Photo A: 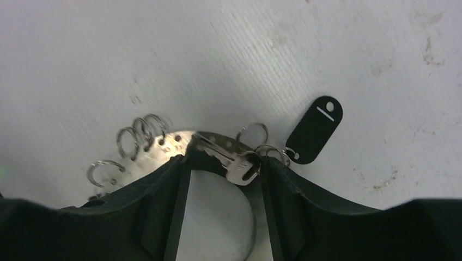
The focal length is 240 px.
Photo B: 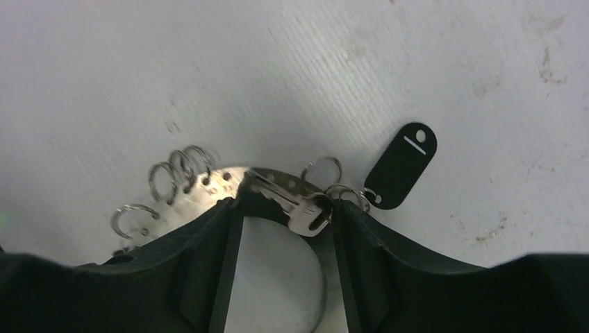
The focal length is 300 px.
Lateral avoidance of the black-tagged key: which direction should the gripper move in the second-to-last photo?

Left.

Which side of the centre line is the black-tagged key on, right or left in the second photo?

Right.

